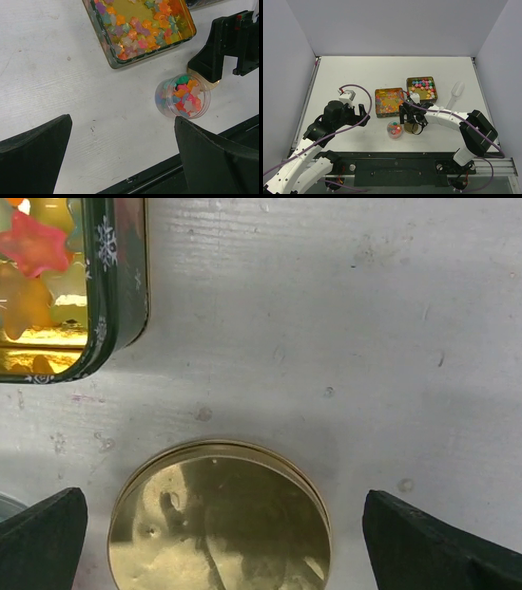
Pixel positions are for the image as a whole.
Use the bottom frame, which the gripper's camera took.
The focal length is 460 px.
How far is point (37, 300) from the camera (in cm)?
13.8
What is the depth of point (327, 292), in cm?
14.6
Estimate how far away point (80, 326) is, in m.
0.14
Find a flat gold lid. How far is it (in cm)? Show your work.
Pixel: (219, 543)
Opposite edges: (108, 542), (331, 542)
Size in pixels = 331 − 108 = 223 px
Real size ≈ 8.1 cm
Distance from the camera = focal length × real size ÷ size in pixels = 460 × 8.1 ÷ 223 = 16.7 cm
